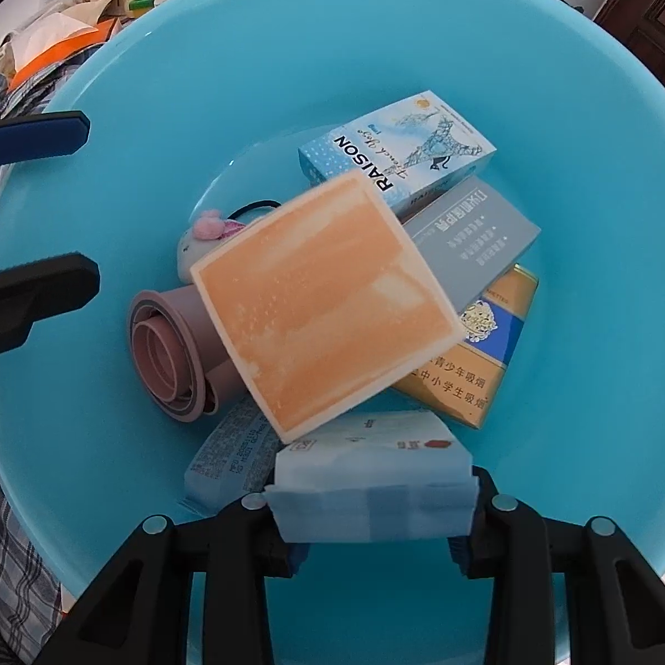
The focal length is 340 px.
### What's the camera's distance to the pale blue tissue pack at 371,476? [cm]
6.6 cm

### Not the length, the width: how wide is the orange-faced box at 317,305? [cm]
5.0 cm

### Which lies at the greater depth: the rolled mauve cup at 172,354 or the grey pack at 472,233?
the grey pack

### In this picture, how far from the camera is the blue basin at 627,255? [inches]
4.4 in

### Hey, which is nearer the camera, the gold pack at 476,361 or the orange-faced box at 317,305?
the orange-faced box

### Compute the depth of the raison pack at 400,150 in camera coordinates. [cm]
14.5 cm

